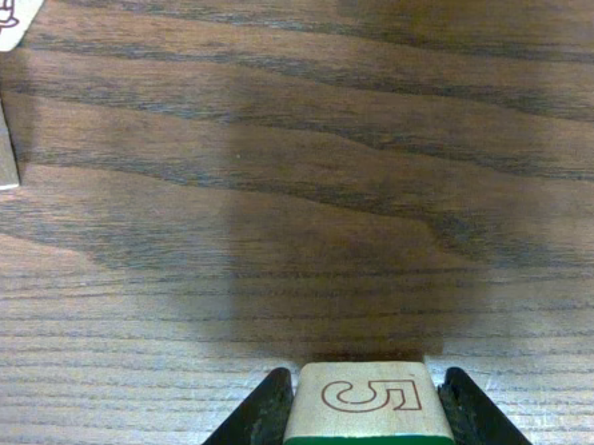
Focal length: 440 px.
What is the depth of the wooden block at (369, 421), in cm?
7.8
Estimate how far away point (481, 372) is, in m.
0.107
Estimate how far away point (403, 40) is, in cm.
9.3
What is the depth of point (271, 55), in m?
0.093
